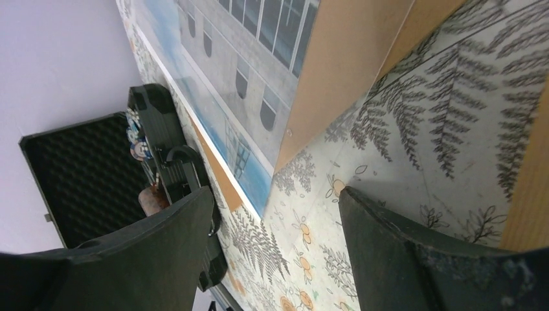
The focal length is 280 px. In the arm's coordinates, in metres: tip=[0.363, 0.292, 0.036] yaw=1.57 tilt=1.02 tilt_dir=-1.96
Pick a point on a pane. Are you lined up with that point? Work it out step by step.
Pane: at (267, 35)
Spot straight below the gripper: (321, 174)
Offset right in the image ≈ -0.046 m
Offset up in the image ≈ 0.071 m
Image right, in the arm's axes = (cos(yaw), sin(yaw)) = (cos(1.57), sin(1.57)) = (0.001, 1.000)
Image up, in the arm's axes = (-sin(yaw), cos(yaw)) = (-1.000, 0.001)
Move = offset right * image right + offset up * image up = -0.046 * (0.001, 1.000) + 0.071 * (-1.000, 0.001) = (-0.071, -0.046) m
Target = tip + move = (0.363, 0.292) + (-0.071, -0.046) = (0.292, 0.246) m
Length of the move = sqrt((-0.071)^2 + (-0.046)^2) = 0.085 m
Lined up (within 0.02 m)? 0.085 >= 0.02, so no
